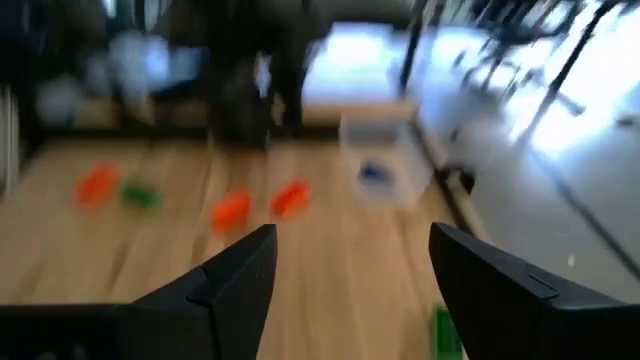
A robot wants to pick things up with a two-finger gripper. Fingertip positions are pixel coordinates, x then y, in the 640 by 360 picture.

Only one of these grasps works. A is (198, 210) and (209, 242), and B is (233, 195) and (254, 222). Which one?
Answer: B

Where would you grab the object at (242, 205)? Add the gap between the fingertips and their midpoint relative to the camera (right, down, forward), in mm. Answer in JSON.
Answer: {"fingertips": [[204, 215], [258, 213]], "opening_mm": 84, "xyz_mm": [-151, 54, 517]}

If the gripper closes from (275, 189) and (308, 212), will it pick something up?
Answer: Yes

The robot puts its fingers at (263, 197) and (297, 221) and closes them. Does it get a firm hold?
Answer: No

